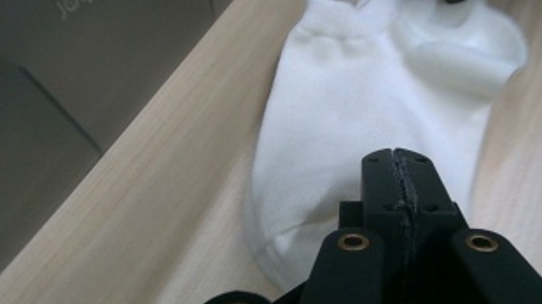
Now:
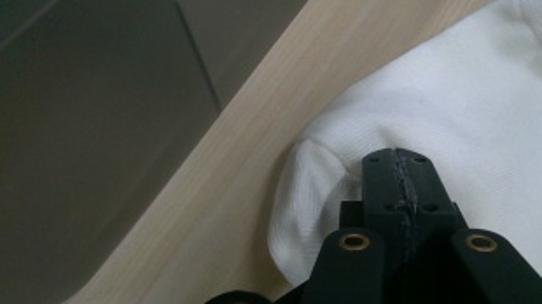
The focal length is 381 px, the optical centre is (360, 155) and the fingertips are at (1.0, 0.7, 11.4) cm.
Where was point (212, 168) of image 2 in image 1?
[92, 202]
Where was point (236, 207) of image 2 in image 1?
[114, 236]
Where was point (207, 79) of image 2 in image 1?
[75, 124]
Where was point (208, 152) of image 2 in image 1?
[90, 188]
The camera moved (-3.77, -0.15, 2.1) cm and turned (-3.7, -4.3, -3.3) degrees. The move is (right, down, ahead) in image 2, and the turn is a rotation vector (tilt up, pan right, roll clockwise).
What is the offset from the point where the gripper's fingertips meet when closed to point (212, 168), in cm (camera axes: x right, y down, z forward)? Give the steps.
Same point in image 1: (92, 202)
Lens distortion: small
Without the rotation = (92, 202) rotated by (3.7, 4.3, 3.3) degrees = (132, 162)
Shift in x = 132 - 212 = -80 px
Pixels from centre = 132 - 360 = -228 px
Depth = (focal length * move right - pixels from centre * move ahead) / shift = (381 * (-3.77) - (-228) * 2.1) / (-80) = (-1436.37 - (-478.8)) / (-80) = -957.57 / (-80) = 12.0 cm
Right of the camera = (x - centre x) * depth / focal length = (212 - 360) * 12.0 / 381 = -4.7 cm
Down from the camera = (y - centre y) * depth / focal length = (168 - 155) * 12.0 / 381 = 0.4 cm
From the fingertips = (right, down, depth) - fingertips = (-4.7, 0.4, 12.0) - (1.0, 0.7, 11.4) = (-5.7, -0.3, 0.6) cm
Between the fingers? no
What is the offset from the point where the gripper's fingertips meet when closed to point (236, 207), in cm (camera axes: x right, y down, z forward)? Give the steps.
Same point in image 1: (114, 236)
Lens distortion: small
Without the rotation = (114, 236) rotated by (3.7, 4.3, 3.3) degrees = (152, 195)
Shift in x = 152 - 236 = -84 px
Pixels from centre = 152 - 360 = -208 px
Depth = (focal length * move right - pixels from centre * move ahead) / shift = (381 * (-3.77) - (-208) * 2.1) / (-84) = (-1436.37 - (-436.8)) / (-84) = -999.57 / (-84) = 11.9 cm
Right of the camera = (x - centre x) * depth / focal length = (236 - 360) * 11.9 / 381 = -3.9 cm
Down from the camera = (y - centre y) * depth / focal length = (207 - 155) * 11.9 / 381 = 1.6 cm
From the fingertips = (right, down, depth) - fingertips = (-3.9, 1.6, 11.9) - (1.0, 0.7, 11.4) = (-4.9, 0.9, 0.5) cm
Between the fingers? maybe
